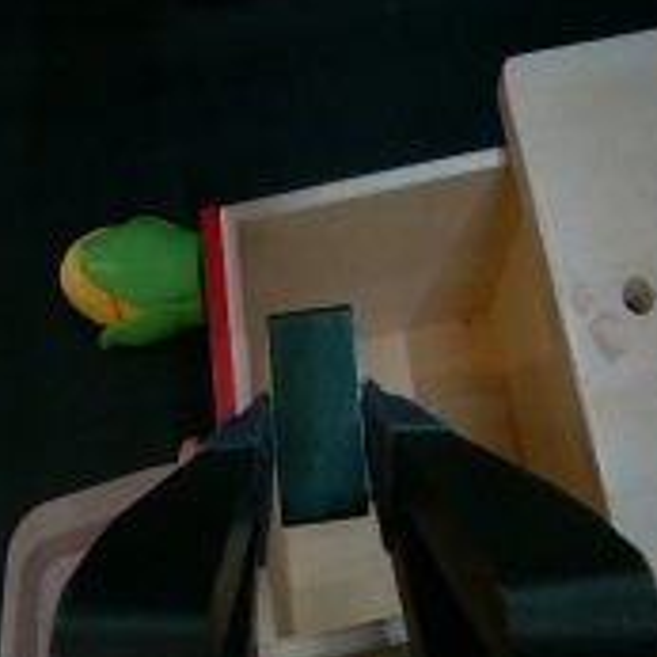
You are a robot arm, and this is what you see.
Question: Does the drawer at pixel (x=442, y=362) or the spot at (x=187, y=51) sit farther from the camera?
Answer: the spot at (x=187, y=51)

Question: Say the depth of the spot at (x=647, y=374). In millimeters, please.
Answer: 155 mm

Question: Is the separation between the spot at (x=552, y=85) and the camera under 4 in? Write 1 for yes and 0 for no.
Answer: 0

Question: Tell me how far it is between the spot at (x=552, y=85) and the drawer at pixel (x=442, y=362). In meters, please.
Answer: 0.096 m

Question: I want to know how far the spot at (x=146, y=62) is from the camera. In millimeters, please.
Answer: 344 mm

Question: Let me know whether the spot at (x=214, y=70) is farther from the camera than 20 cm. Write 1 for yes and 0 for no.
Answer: 1

